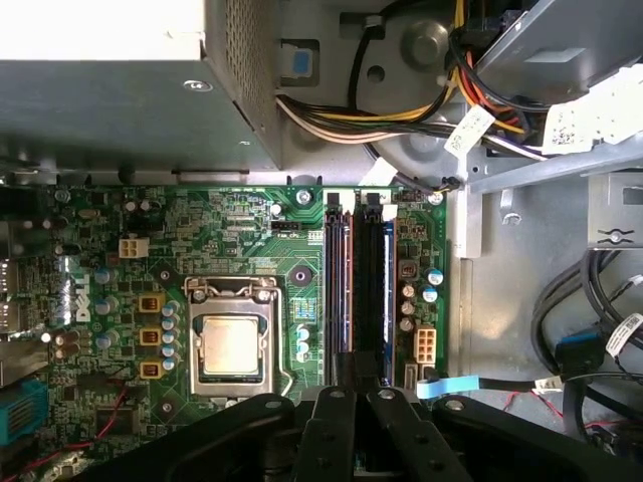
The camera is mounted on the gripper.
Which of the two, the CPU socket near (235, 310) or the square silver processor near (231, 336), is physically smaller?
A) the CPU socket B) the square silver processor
B)
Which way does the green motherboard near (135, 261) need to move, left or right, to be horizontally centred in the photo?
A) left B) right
B)
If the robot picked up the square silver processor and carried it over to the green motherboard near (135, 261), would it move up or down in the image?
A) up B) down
A)
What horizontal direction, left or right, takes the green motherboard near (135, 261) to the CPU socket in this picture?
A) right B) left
A)
